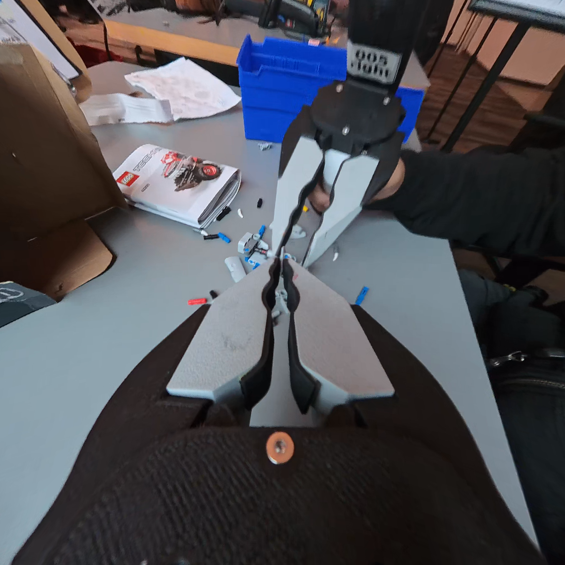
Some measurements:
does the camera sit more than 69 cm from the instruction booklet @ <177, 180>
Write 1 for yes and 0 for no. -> 0
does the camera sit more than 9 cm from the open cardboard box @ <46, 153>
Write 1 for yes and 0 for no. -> 1
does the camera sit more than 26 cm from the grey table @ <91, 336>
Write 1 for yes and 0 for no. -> 0
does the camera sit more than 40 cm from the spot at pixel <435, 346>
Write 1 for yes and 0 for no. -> 0
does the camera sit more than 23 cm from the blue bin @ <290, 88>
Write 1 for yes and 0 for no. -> 1
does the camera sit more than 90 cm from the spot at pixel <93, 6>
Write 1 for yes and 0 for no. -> 1
